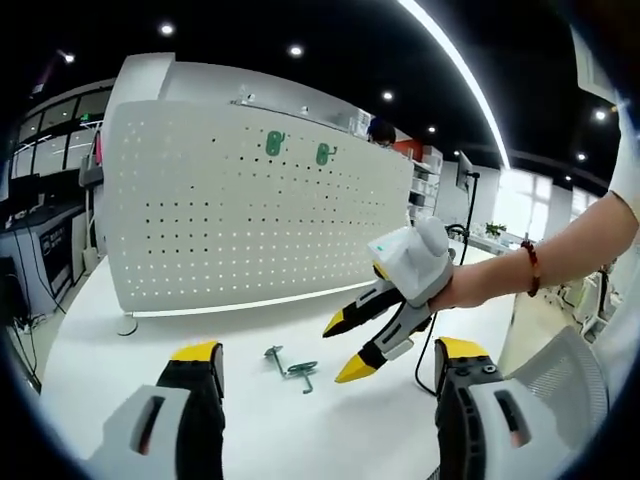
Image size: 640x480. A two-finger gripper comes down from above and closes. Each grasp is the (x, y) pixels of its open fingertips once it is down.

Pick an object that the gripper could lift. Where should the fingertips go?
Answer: [[258, 364], [289, 349]]

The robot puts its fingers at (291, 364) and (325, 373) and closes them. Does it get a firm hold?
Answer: No

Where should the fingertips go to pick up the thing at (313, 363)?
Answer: [[273, 376], [329, 363]]

